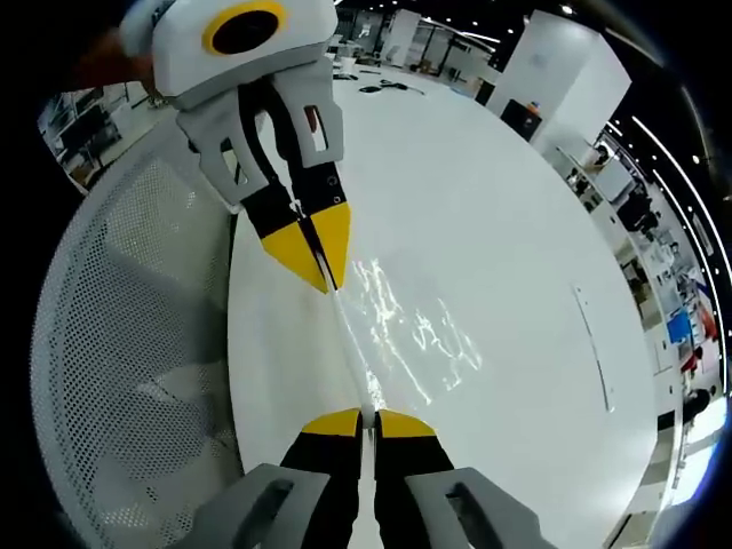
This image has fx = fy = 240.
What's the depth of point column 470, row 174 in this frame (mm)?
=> ~445 mm
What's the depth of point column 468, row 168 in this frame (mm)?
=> ~457 mm
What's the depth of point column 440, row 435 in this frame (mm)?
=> ~200 mm
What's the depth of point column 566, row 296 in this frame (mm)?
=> ~344 mm
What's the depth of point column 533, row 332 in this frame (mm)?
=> ~283 mm
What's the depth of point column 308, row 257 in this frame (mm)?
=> ~127 mm
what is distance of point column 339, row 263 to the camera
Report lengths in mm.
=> ~132 mm
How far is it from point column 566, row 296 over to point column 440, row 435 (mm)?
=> ~366 mm
